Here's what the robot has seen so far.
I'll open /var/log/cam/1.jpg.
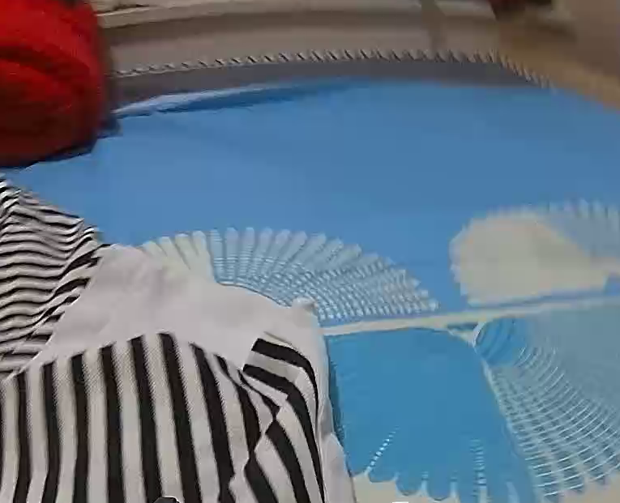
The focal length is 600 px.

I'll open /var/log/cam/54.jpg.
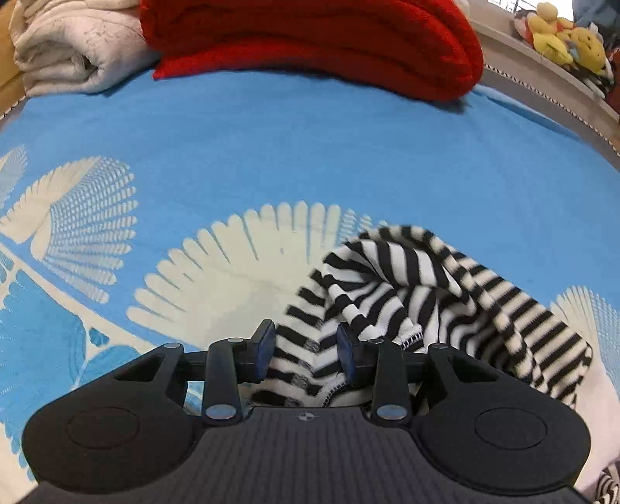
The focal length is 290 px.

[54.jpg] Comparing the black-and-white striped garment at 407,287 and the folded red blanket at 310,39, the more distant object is the folded red blanket.
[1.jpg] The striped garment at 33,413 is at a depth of 12.2 inches.
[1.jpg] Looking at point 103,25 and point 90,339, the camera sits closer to point 90,339.
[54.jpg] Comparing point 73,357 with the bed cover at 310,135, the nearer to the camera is point 73,357.
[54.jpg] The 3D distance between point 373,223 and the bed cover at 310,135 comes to 6.2 inches.
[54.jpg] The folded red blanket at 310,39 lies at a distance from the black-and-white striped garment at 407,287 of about 16.4 inches.
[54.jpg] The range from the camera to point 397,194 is 11.7 inches.
